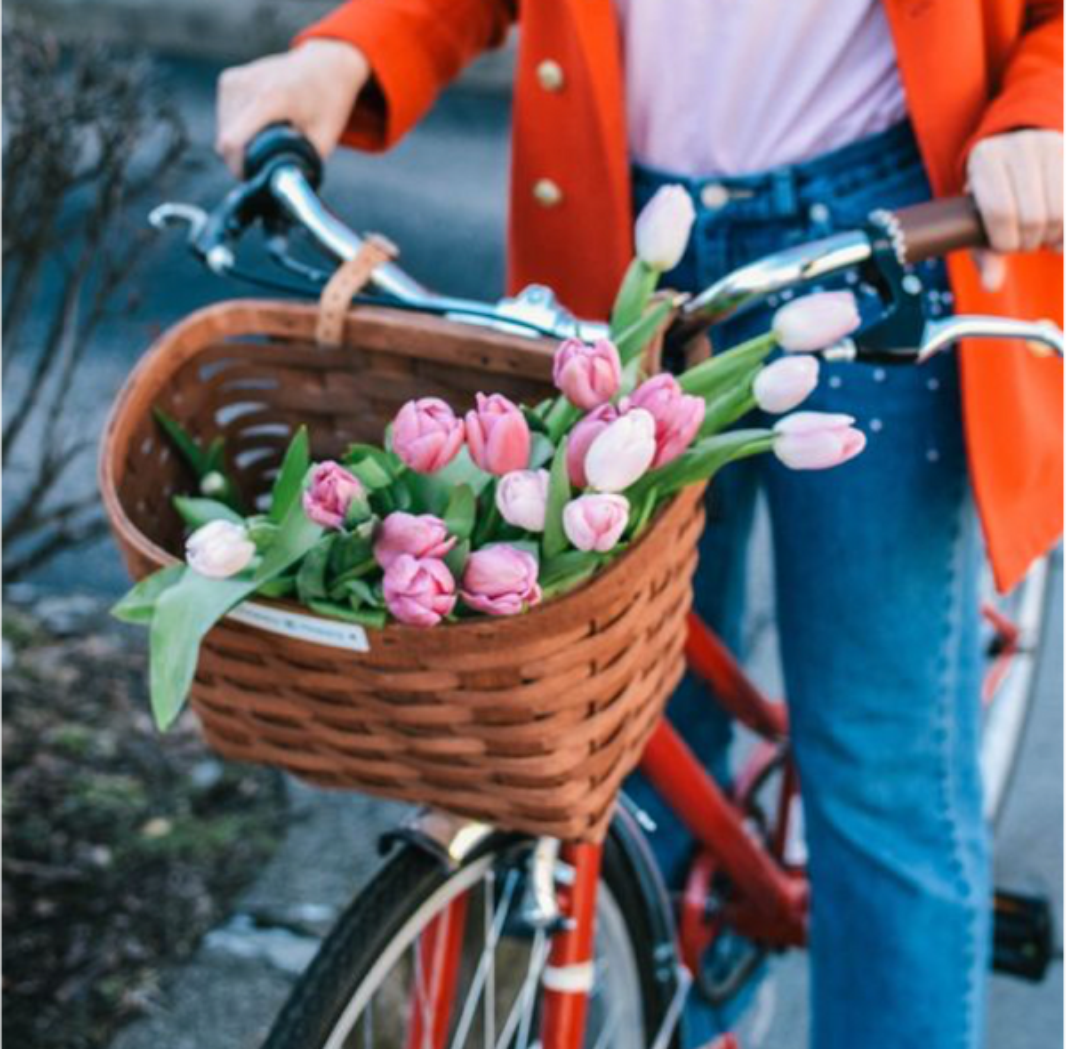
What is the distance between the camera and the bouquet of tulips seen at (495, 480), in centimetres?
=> Maybe 137.7 centimetres.
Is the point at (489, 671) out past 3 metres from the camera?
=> No.
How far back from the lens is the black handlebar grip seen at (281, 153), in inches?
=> Roughly 65.7 inches.
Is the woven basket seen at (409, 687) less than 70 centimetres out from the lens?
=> No.
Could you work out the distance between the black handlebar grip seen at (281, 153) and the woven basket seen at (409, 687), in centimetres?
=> They're about 44.1 centimetres apart.
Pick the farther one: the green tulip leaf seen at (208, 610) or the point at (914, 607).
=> I'd go with the point at (914, 607).
